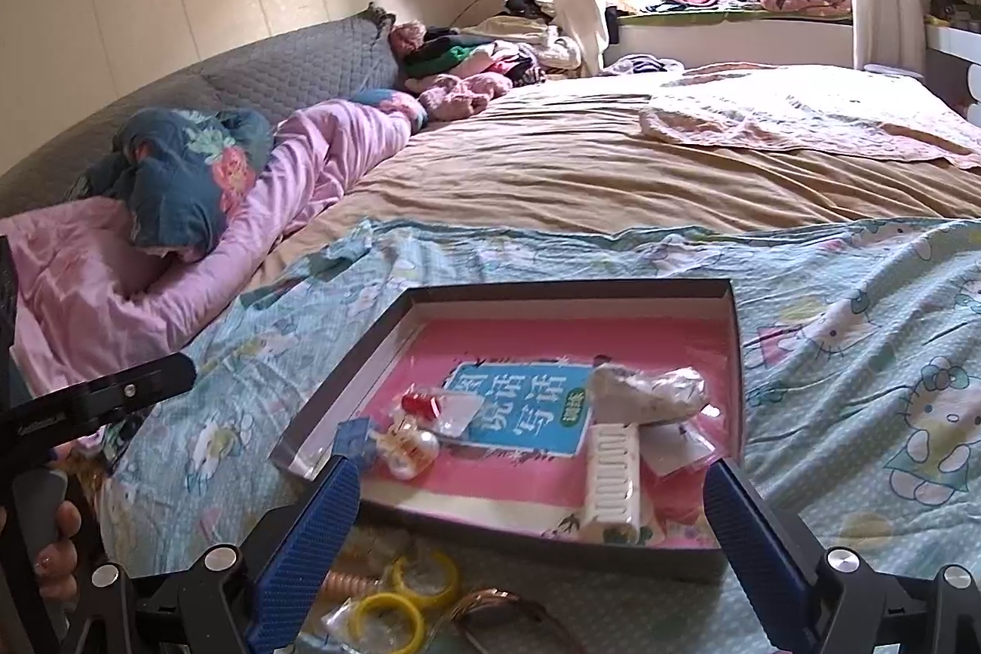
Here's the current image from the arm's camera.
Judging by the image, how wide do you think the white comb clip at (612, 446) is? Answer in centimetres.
approx. 2.6 centimetres
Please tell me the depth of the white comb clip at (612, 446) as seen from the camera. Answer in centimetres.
approx. 23.8 centimetres
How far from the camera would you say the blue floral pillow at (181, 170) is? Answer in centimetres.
approx. 51.7 centimetres
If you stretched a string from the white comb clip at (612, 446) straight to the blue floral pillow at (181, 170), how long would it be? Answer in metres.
approx. 0.708 metres
